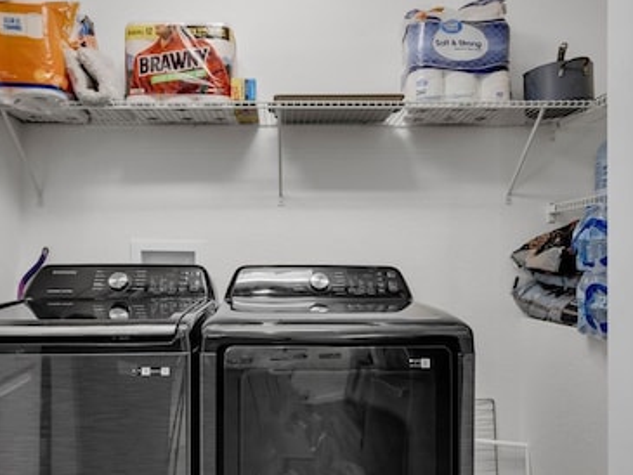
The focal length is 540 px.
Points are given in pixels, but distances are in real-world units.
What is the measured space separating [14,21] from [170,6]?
0.69 metres

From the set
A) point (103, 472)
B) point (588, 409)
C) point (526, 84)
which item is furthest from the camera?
point (526, 84)

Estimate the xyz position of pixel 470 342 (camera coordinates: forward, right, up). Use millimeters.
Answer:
(1328, 379, -263)

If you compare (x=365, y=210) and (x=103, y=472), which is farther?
(x=365, y=210)

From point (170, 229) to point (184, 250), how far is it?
0.10 meters

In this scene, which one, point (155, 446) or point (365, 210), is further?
point (365, 210)

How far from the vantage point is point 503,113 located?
213 centimetres

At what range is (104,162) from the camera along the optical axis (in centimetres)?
216

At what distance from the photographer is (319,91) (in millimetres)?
2237

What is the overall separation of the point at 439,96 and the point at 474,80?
140 mm

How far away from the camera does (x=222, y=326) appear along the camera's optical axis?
1325 millimetres

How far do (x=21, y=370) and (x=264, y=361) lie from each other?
1.92 feet

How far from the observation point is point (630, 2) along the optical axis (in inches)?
39.9

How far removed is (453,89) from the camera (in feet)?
6.36

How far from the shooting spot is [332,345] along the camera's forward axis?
1.32 metres

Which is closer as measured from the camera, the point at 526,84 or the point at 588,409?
the point at 588,409

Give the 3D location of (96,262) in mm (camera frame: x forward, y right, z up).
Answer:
(2120, -890, -105)

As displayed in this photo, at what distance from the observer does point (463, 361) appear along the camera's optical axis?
133 centimetres

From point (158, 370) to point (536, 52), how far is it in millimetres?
1950

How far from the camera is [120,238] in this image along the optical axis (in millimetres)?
2139

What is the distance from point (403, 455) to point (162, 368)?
2.08 ft

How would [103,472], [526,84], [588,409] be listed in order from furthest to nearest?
[526,84] > [588,409] > [103,472]

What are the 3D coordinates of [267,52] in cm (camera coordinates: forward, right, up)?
(222, -20, 73)
